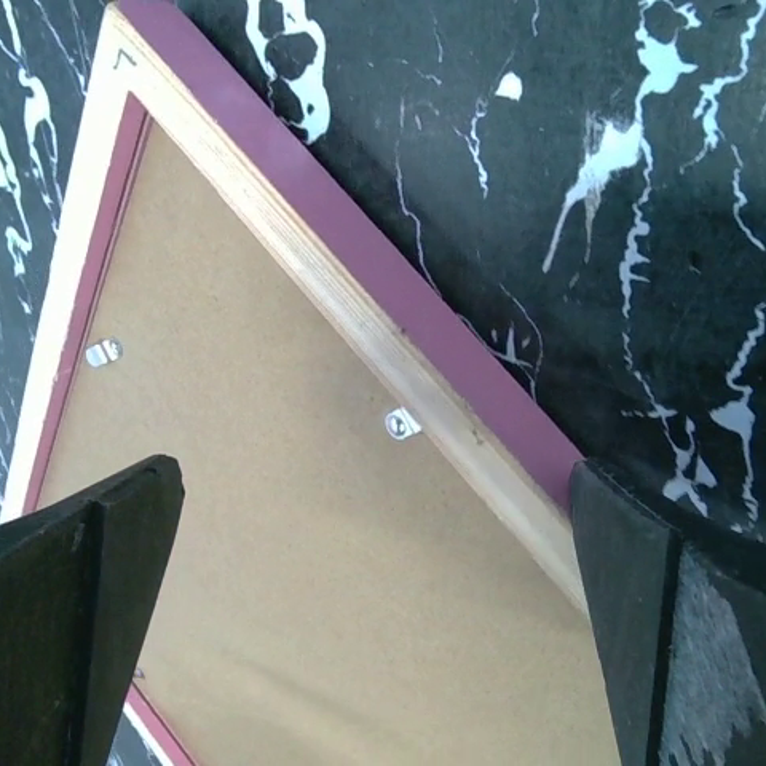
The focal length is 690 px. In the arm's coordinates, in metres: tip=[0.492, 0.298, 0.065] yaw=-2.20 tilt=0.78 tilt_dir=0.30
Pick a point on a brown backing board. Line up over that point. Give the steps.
Brown backing board: pixel (369, 637)
Going straight down, the gripper lands at: (423, 437)
Gap right in the image ≈ -0.034 m
Gap up in the image ≈ -0.096 m
Image right, in the arm's axes = (cos(yaw), sin(yaw)) = (cos(-2.20), sin(-2.20)) = (-0.589, -0.808)
Image up, in the arm's axes = (-sin(yaw), cos(yaw)) = (0.808, -0.589)
Move = gap right × image right + gap up × image up = -0.034 × (-0.589, -0.808) + (-0.096) × (0.808, -0.589) = (-0.058, 0.084) m
Target = tip + move = (0.492, 0.298) + (-0.058, 0.084) = (0.434, 0.382) m
Length of the move = √((-0.058)² + 0.084²) = 0.102 m
Lined up before moving (within 0.02 m)? 0.102 ≥ 0.02, so no
